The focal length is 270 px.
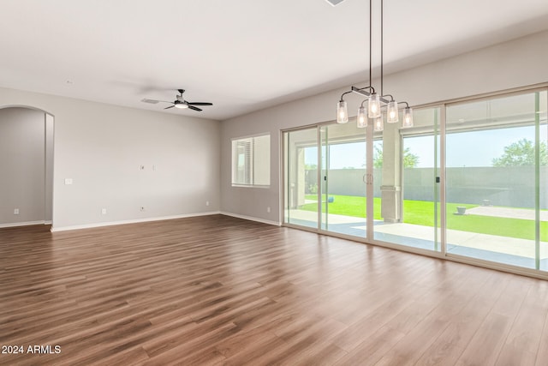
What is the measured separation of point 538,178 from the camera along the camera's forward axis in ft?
11.1

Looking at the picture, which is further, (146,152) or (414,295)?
(146,152)

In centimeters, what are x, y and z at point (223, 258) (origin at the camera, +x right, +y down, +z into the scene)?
(-76, 113, 405)

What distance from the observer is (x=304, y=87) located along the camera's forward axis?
17.7 ft

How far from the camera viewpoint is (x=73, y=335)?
2.07m

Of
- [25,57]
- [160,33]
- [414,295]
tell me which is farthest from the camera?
[25,57]

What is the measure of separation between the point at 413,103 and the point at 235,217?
18.2ft

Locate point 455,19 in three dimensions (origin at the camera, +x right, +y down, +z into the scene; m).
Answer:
(2.02, -1.82, 3.00)

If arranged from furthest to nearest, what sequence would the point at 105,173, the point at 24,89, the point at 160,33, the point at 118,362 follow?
1. the point at 105,173
2. the point at 24,89
3. the point at 160,33
4. the point at 118,362

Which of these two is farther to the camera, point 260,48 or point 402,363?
point 260,48

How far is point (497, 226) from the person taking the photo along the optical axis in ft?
12.2

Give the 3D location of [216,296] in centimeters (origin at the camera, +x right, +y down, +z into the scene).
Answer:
(-59, 116, 277)

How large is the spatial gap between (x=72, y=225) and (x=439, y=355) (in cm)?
726

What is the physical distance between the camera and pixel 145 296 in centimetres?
277

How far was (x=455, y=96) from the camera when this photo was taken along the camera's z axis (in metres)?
3.91

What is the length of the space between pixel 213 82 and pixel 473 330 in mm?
5119

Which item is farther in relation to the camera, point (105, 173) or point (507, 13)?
point (105, 173)

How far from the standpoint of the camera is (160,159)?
7.59 m

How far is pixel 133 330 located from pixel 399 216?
4.23 metres

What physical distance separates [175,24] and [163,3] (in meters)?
0.39

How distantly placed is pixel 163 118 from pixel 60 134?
2387mm

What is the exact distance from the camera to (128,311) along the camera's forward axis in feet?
8.02

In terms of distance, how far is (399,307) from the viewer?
2.54 meters
